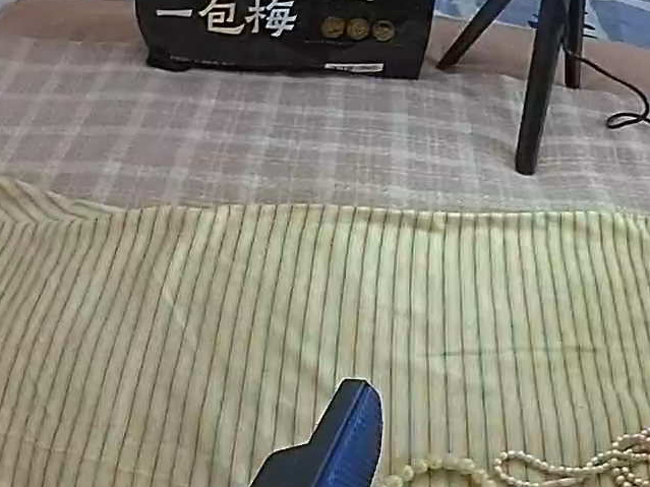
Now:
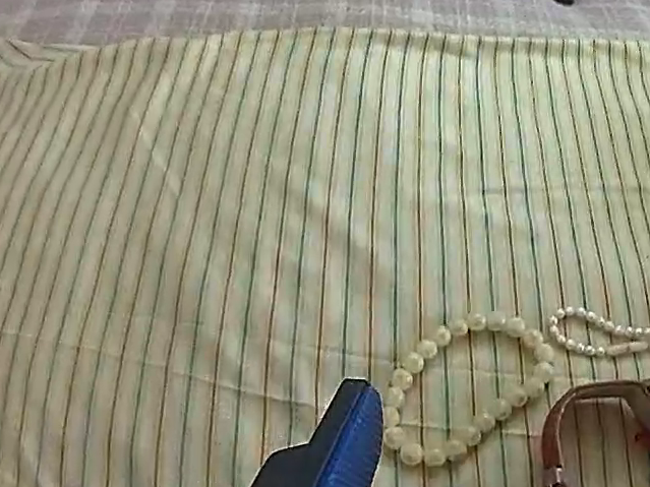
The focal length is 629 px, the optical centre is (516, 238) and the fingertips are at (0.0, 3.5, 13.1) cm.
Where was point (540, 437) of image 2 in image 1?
out of view
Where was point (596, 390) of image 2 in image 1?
out of view
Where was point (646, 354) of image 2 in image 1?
out of view
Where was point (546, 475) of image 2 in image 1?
out of view
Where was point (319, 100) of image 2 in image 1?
[311, 271]
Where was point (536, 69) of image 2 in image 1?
[495, 242]
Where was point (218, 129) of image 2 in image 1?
[227, 293]
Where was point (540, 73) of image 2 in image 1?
[498, 245]
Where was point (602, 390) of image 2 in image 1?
out of view
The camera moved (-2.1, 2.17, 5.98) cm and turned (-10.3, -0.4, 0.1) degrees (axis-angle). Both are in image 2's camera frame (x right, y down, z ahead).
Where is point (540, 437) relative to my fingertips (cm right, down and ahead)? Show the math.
In image 1: out of view, so can't triangulate
Depth ≈ 21.5 cm
Right of the camera ≈ 0.9 cm
Down from the camera ≈ 7.1 cm
Offset = (right, down, depth) - fingertips = (0.9, 7.1, 21.5) - (0.0, 3.5, 13.1) = (0.9, 3.6, 8.4) cm
Would the fingertips close on that exact spot? no
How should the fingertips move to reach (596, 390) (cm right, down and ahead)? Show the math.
In image 1: out of view, so can't triangulate
Depth ≈ 21.3 cm
Right of the camera ≈ 2.8 cm
Down from the camera ≈ 5.3 cm
Offset = (right, down, depth) - fingertips = (2.8, 5.3, 21.3) - (0.0, 3.5, 13.1) = (2.8, 1.8, 8.2) cm
Would the fingertips close on that exact spot? no
